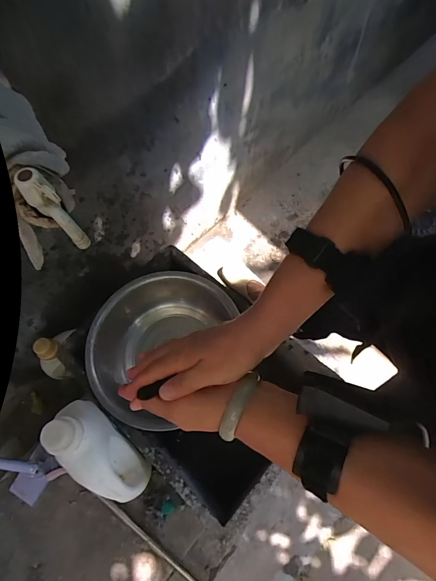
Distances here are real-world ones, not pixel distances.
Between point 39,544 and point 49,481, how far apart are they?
0.484 ft

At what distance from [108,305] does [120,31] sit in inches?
23.68

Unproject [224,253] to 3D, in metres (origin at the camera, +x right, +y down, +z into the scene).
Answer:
(0.026, -0.160, 1.416)

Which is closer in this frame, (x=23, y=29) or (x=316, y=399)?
(x=316, y=399)

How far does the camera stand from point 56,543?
0.867 m

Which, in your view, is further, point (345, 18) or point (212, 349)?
point (345, 18)

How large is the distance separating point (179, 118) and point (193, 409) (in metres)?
0.783

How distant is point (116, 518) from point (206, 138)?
1.093 meters

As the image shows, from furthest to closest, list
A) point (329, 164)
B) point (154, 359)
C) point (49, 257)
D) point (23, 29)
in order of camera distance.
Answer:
1. point (329, 164)
2. point (49, 257)
3. point (23, 29)
4. point (154, 359)

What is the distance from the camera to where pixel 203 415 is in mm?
322

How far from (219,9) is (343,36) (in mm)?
738

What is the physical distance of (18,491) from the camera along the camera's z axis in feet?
2.989

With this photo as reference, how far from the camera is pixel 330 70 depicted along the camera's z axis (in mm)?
1313

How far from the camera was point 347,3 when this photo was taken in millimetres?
1147

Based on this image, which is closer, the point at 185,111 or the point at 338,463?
the point at 338,463

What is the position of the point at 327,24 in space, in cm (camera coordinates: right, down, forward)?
(37.1, -89.7, 111.2)

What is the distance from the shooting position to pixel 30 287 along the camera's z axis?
852 mm

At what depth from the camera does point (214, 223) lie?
4.732 ft

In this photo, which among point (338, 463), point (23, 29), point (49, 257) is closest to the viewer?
point (338, 463)

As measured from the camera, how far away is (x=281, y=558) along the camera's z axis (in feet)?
3.560

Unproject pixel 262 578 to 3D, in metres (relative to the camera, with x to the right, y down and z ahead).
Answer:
(0.146, 0.938, 1.075)

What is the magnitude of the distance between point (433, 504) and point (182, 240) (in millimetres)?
1181

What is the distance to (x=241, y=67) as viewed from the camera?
92.1 centimetres
